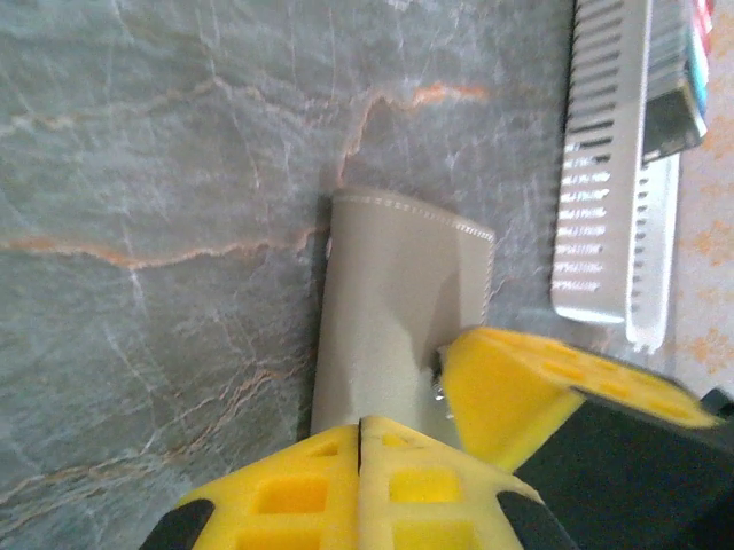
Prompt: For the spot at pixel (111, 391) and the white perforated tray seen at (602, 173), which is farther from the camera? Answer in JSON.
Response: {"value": "white perforated tray seen at (602, 173)"}

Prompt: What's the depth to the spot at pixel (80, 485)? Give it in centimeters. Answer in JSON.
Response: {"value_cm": 8.2}

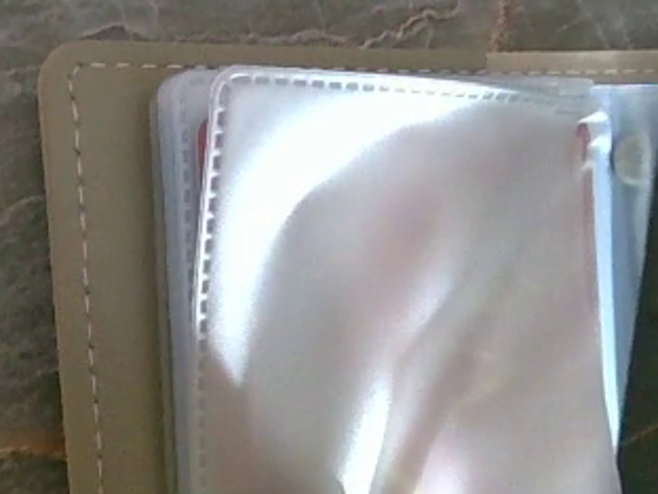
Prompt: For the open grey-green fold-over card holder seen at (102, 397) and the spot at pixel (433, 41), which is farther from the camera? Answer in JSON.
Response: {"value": "spot at pixel (433, 41)"}

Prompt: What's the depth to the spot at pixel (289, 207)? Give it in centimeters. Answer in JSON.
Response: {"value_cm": 9.3}

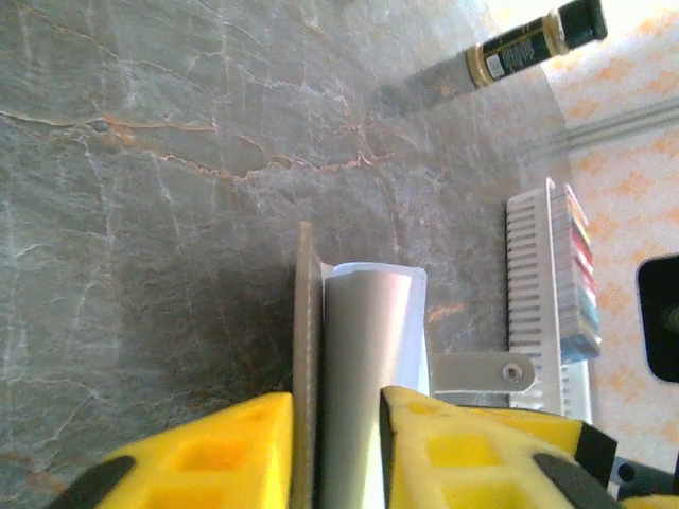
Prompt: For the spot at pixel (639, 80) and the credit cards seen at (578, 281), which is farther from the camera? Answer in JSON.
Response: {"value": "spot at pixel (639, 80)"}

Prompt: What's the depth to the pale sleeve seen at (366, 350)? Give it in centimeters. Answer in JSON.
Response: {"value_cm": 10.3}

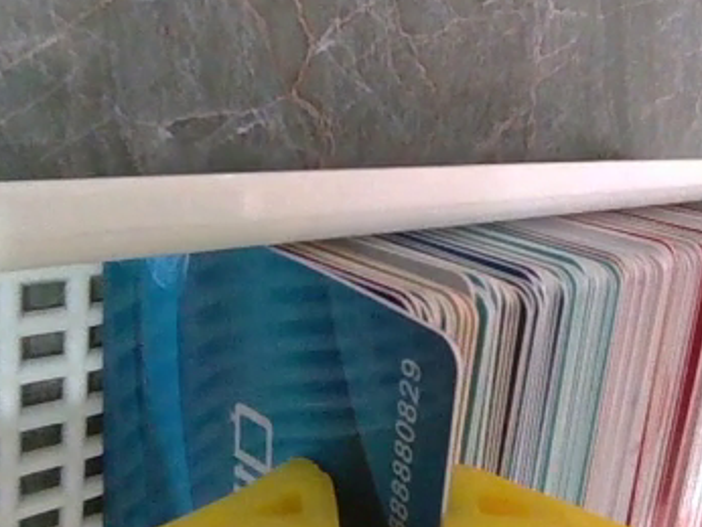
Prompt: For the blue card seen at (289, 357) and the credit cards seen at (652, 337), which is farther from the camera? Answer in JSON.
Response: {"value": "credit cards"}

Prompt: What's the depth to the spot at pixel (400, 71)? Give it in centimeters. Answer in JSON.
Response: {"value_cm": 14.2}

